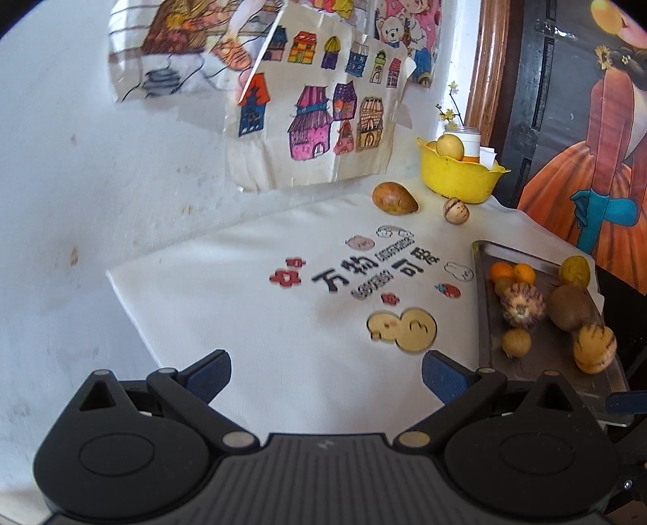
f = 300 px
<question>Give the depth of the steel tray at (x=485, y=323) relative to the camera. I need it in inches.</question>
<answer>The depth is 10.2 in.</answer>
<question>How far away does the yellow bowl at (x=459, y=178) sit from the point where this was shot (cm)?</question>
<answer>Looks like 52.3 cm.</answer>
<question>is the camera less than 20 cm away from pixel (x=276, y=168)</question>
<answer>no</answer>
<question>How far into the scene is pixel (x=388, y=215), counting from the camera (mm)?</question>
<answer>It's 466 mm away.</answer>
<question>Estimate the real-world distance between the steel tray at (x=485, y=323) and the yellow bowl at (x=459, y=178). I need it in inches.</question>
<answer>It's about 14.7 in.</answer>
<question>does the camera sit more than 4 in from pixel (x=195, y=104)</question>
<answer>yes</answer>
